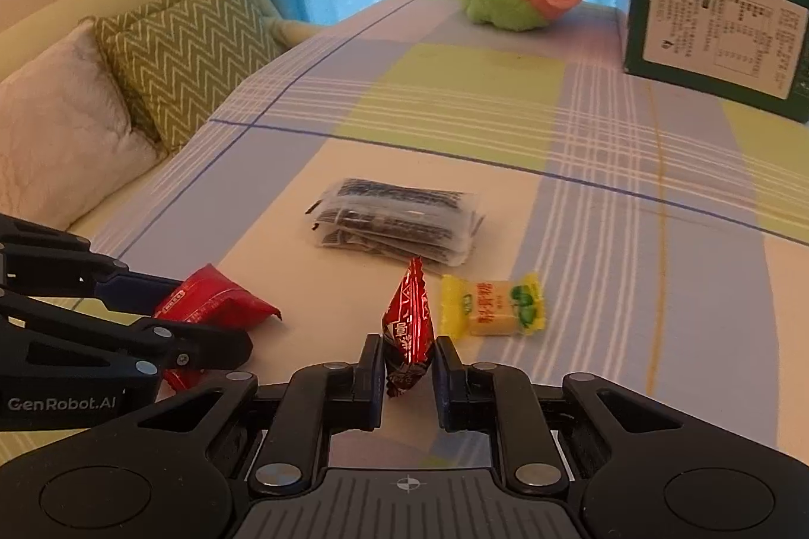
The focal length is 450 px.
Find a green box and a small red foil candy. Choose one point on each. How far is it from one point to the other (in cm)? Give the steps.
Green box: at (703, 21), depth ≈ 27.8 cm
Small red foil candy: at (407, 324), depth ≈ 12.3 cm
Gap in the image plane ≈ 32.3 cm
Depth gap = 27.8 − 12.3 = 15.5 cm
Straight-line distance = √(gap in the image plane² + depth gap²) = √(32.3² + 15.5²) = 35.8 cm
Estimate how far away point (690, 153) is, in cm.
25.9
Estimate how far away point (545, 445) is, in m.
0.063
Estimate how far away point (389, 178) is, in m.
0.266
